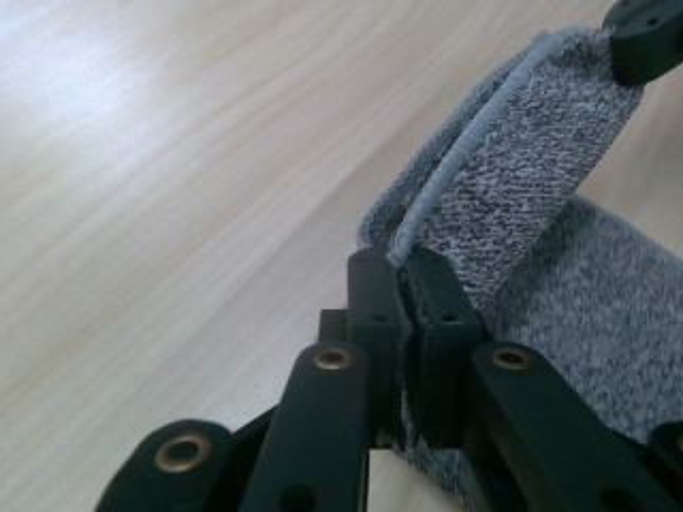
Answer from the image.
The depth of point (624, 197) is 22 cm.
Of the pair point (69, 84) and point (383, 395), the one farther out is point (69, 84).
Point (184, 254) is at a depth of 20 cm.
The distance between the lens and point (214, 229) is 20 cm.
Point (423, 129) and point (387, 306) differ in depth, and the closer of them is point (387, 306).
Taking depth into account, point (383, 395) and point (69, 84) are 25 cm apart.
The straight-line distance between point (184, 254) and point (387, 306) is 14 cm.
